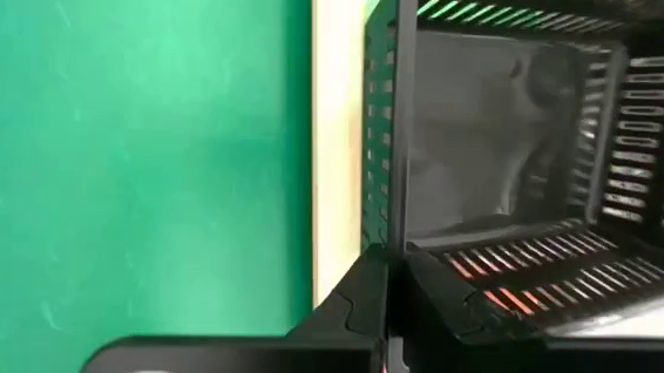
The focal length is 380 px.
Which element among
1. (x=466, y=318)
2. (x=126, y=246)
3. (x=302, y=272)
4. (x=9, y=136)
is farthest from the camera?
(x=302, y=272)

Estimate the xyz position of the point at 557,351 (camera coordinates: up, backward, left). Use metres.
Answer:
(-0.015, -0.034, -0.021)

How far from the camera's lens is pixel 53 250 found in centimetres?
27.1

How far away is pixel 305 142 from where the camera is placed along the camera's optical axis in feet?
1.134

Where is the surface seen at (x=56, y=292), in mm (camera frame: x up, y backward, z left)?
(-75, -274, 194)

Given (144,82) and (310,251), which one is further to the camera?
(310,251)

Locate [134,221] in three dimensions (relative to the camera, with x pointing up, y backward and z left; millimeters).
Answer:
(-26, -291, 148)

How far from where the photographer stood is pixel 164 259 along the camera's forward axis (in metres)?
0.303

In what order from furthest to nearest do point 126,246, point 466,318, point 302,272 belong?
point 302,272 → point 126,246 → point 466,318

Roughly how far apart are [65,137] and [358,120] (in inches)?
8.27

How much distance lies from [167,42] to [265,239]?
17.4cm

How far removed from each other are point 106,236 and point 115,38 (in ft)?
0.466

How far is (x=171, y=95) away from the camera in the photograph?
295 mm

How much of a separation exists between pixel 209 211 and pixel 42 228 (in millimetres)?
109

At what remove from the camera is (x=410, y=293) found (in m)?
0.083

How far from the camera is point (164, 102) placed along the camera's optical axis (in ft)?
0.962

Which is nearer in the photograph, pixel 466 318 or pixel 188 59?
pixel 466 318

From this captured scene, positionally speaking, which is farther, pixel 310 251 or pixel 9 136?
pixel 310 251

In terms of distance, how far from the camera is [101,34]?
10.71 inches

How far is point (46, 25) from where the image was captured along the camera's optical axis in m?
0.259

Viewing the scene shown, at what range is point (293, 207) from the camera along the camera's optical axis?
0.346 meters

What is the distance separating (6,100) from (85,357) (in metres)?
0.186

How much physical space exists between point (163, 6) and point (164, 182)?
5.13 inches
